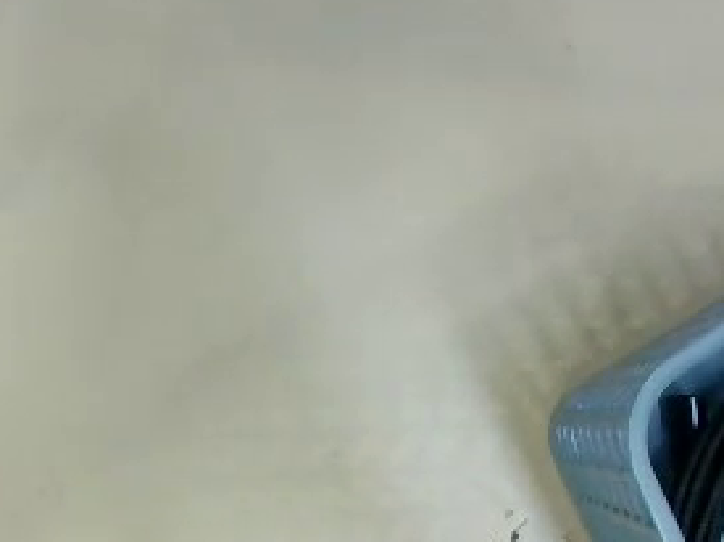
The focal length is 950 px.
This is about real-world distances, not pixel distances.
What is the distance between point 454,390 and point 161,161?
14.3 cm

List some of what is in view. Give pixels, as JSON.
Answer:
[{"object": "grey basket", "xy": [630, 538]}]

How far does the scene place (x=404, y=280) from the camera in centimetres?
36.5

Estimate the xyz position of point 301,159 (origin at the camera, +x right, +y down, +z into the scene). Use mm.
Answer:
(-23, -44, 368)

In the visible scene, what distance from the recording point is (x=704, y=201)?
1.241 feet

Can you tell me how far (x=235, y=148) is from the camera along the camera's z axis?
36.7 cm

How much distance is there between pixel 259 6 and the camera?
375mm

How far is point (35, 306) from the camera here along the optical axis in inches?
13.92

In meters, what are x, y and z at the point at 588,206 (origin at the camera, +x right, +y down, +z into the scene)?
(0.091, -0.026, 0.374)

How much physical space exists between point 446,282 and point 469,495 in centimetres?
8.2

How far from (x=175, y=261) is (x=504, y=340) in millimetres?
130

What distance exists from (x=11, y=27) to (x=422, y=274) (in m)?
0.196

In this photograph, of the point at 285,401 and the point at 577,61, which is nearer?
the point at 285,401

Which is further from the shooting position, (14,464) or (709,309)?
(709,309)

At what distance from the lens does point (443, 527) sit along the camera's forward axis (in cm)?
35.4

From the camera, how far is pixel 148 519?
347 mm

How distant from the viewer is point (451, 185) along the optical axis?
371 mm
